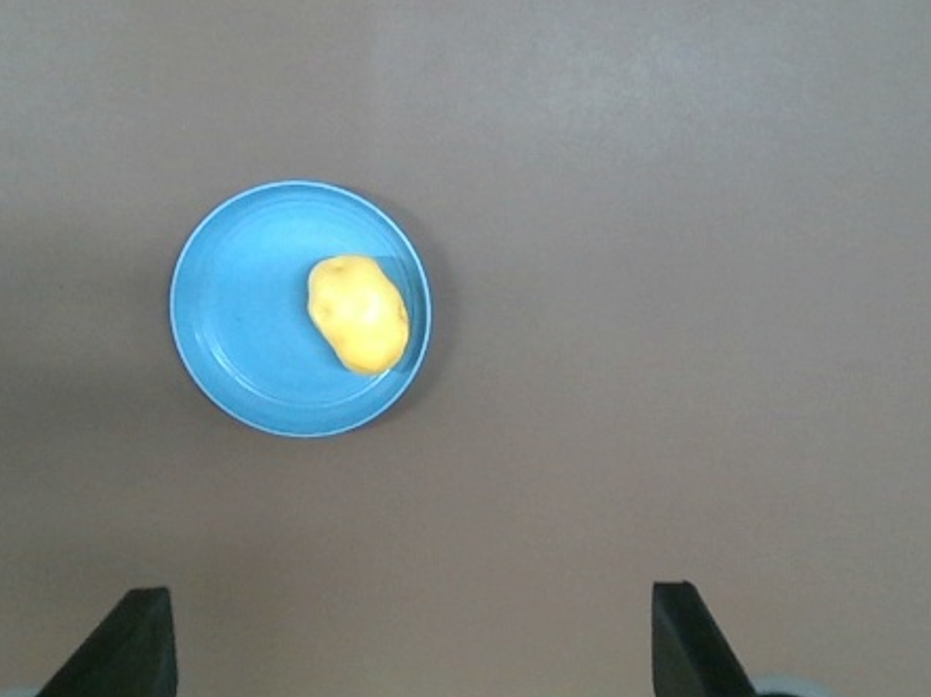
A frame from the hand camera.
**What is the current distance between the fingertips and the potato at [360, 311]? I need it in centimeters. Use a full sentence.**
The potato at [360, 311] lies roughly 43.5 centimeters from the fingertips.

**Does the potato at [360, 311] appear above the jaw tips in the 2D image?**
Yes.

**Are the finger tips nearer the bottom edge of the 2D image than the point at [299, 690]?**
No.

